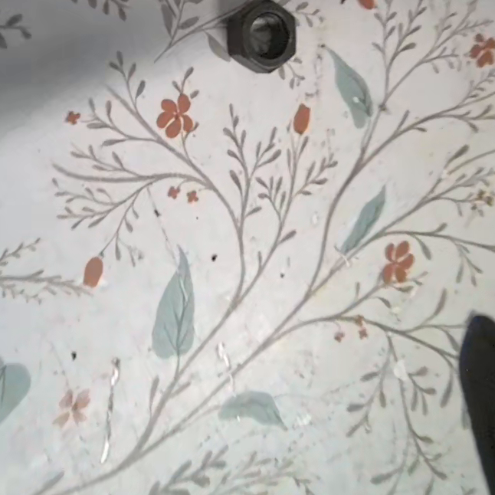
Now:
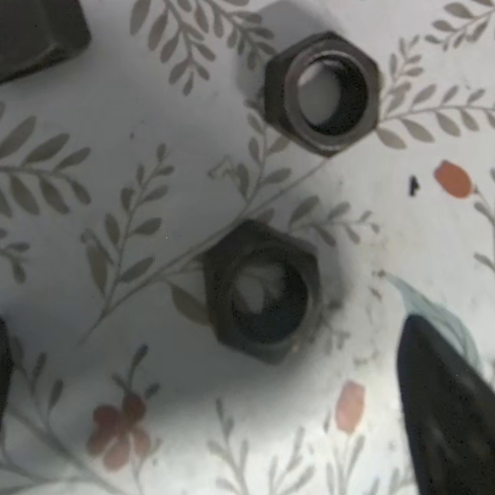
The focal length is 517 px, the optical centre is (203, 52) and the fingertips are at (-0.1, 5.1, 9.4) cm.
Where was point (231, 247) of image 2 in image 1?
[250, 10]
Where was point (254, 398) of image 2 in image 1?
[250, 106]
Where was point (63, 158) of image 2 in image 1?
out of view
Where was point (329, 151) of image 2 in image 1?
out of view
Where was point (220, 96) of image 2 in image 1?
out of view
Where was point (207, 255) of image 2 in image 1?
[229, 19]
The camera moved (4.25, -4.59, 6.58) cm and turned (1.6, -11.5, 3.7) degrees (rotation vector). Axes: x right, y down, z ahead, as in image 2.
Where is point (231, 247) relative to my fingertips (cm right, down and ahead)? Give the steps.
Match in image 1: (250, 10)
Lens distortion: small
With the camera's turn undone = (250, 10) rotated by (-1.6, 11.5, -3.7) degrees = (355, 17)
Disparity in y = 17 - 247 = -230 px
Pixels from centre = 17 - 52 = -35 px
Depth = (focal length × move down - pixels from centre × move ahead) / disparity = (517 × (-4.59) - (-35) × 6.58) / (-230) = (-2373.03 - (-230.3)) / (-230) = -2142.73 / (-230) = 9.3 cm
Right of the camera ≈ 0.5 cm
Down from the camera ≈ 3.3 cm
Offset = (right, down, depth) - fingertips = (0.5, 3.3, 9.3) - (-0.1, 5.1, 9.4) = (0.6, -1.8, -0.1) cm
Would the fingertips close on that exact spot? maybe
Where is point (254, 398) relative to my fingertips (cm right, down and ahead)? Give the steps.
Match in image 1: (250, 106)
Lens distortion: small
With the camera's turn undone = (250, 106) rotated by (-1.6, 11.5, -3.7) degrees = (362, 116)
Disparity in y = 116 - 398 = -282 px
Pixels from centre = 116 - 52 = 64 px
Depth = (focal length × move down - pixels from centre × move ahead) / disparity = (517 × (-4.59) - 64 × 6.58) / (-282) = (-2373.03 - 421.12) / (-282) = -2794.15 / (-282) = 9.9 cm
Right of the camera ≈ 1.0 cm
Down from the camera ≈ 6.2 cm
Offset = (right, down, depth) - fingertips = (1.0, 6.2, 9.9) - (-0.1, 5.1, 9.4) = (1.1, 1.1, 0.5) cm
Would the fingertips close on that exact spot? maybe
